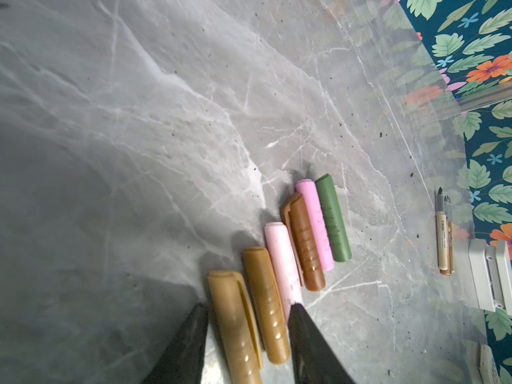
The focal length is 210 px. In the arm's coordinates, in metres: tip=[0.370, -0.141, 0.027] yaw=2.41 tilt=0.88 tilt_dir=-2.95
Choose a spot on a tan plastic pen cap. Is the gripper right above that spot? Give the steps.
Tan plastic pen cap: pixel (232, 319)
Going straight down, the gripper lands at: (240, 314)
Gap right in the image ≈ -0.004 m
Gap up in the image ≈ -0.002 m
Image right, in the arm's axes = (cos(yaw), sin(yaw)) = (cos(2.41), sin(2.41)) = (-0.744, 0.668)
Image up, in the arm's axes = (-sin(yaw), cos(yaw)) = (-0.668, -0.744)
Move = gap right * image right + gap up * image up = -0.004 * (-0.744, 0.668) + (-0.002) * (-0.668, -0.744) = (0.004, -0.001) m
Goal = tip + move = (0.370, -0.141) + (0.004, -0.001) = (0.374, -0.142) m
Distance to move = sqrt(0.004^2 + (-0.001)^2) = 0.004 m
Lined up (within 0.02 m)? 0.004 < 0.02, so yes
